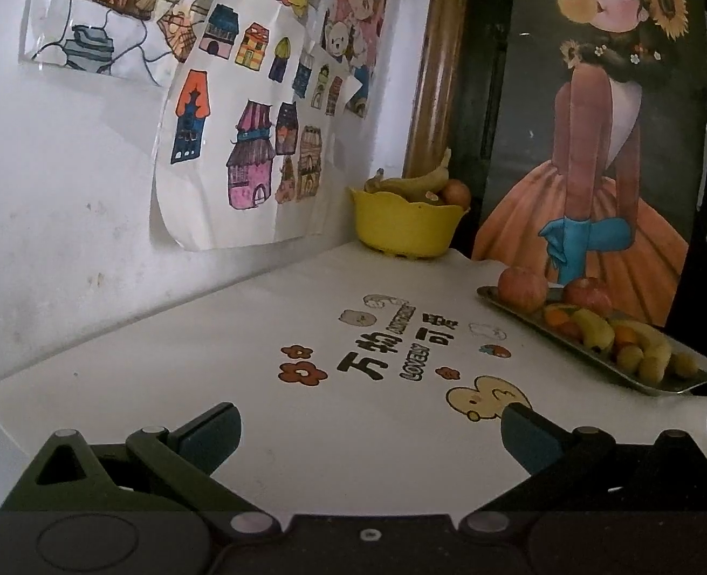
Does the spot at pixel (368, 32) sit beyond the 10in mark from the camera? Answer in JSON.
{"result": true}
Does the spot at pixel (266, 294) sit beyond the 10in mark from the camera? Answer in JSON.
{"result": true}
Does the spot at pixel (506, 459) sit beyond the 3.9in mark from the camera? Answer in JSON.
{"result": true}
